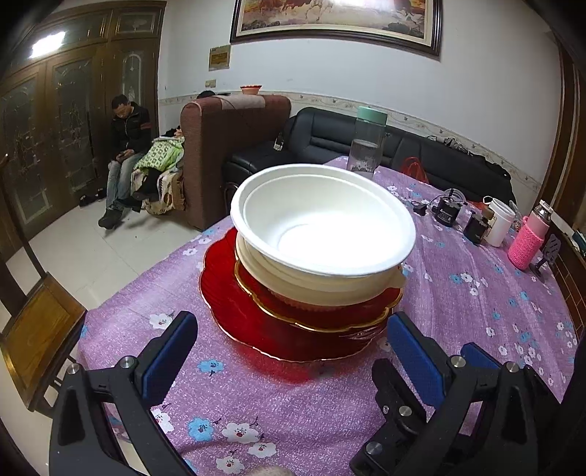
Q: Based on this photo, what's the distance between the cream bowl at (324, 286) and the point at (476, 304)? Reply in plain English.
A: My estimate is 31.3 cm.
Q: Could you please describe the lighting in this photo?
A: Bright and fairly even
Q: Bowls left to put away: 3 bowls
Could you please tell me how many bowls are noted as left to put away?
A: There are 3 bowls left to put away.
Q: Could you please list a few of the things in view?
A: Bowls, tablecloth, pink bottle, sofa, chair, framed picture
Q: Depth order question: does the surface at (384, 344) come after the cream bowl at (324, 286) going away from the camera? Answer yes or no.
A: yes
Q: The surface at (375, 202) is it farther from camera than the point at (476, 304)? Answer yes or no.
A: no
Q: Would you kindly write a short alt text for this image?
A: A robot gripper faces a stack of bowls on a purple floral tablecloth, with a person seated in the background.
